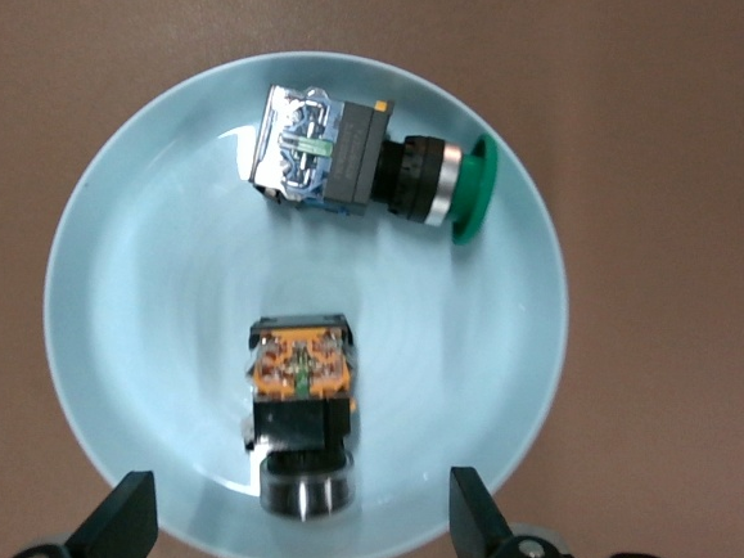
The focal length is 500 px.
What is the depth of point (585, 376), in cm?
19.9
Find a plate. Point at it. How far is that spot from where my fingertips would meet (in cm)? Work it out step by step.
Where the fingertips would meet: pixel (305, 479), depth ~ 16.4 cm
Plate: pixel (171, 256), depth ~ 18.8 cm
Forward = object depth - fingertip depth = 18.8 - 16.4 = 2.4 cm
Right of the fingertips ~ -5.2 cm
Down from the fingertips ~ -7.5 cm
Straight-line distance = sqrt(forward**2 + right**2 + down**2) = sqrt(2.4**2 + (-5.2)**2 + (-7.5)**2) = 9.4 cm
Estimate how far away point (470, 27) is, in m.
0.186
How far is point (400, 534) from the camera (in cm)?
18.8
